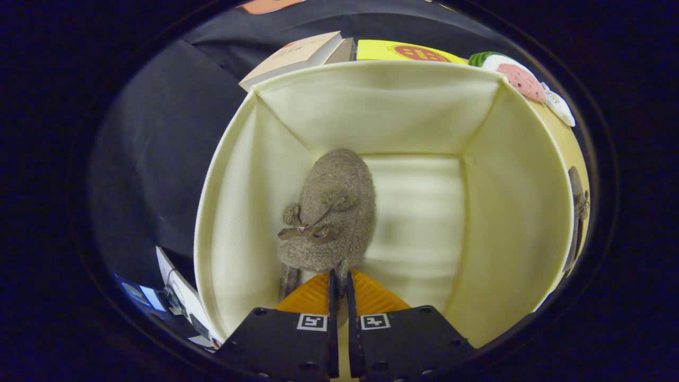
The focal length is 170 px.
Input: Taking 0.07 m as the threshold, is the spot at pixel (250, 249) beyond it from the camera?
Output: yes
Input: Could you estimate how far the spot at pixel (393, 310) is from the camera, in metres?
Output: approximately 0.07 m
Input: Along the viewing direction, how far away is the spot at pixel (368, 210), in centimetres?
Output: approximately 15 cm
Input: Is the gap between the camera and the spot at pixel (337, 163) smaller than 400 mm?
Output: yes
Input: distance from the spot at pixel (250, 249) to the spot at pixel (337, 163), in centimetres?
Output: approximately 12 cm
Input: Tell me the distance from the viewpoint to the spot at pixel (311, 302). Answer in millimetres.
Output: approximately 82 mm
